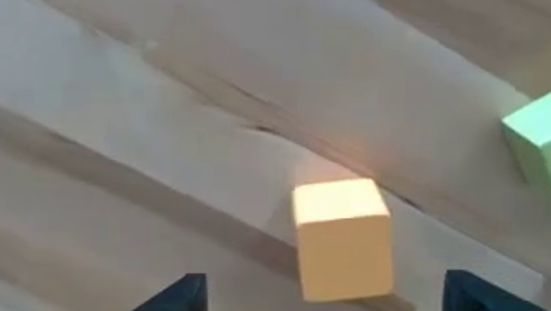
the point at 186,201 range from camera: 202 mm.
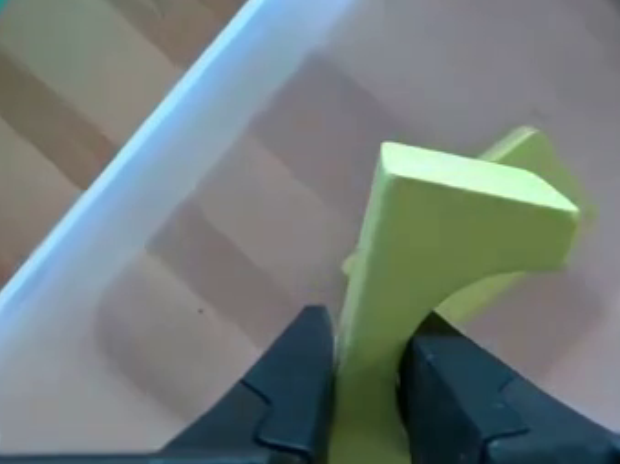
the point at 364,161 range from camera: 165 mm.
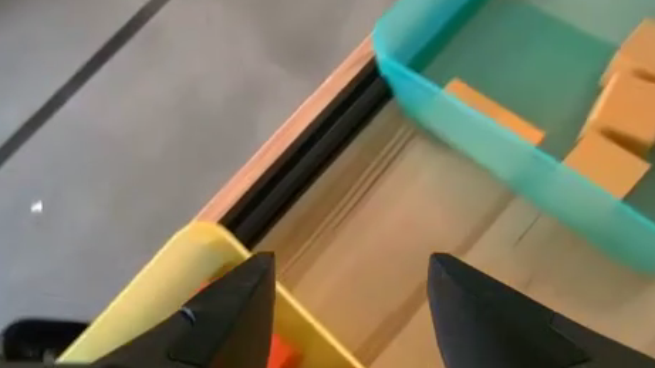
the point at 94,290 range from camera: 1266 mm.
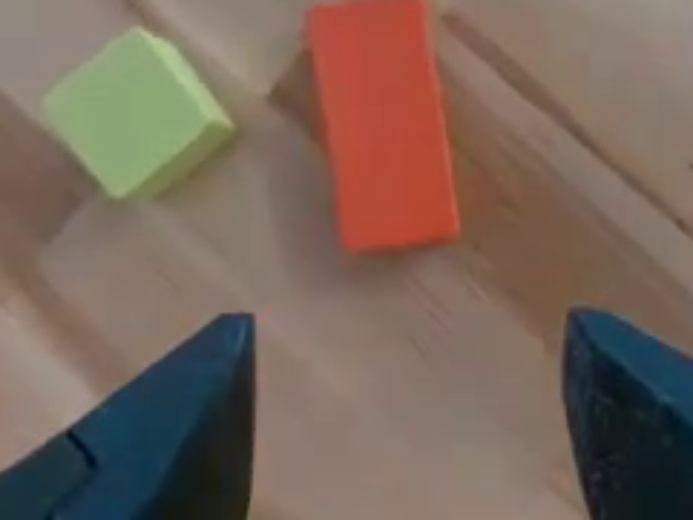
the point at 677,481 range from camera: 80 mm.
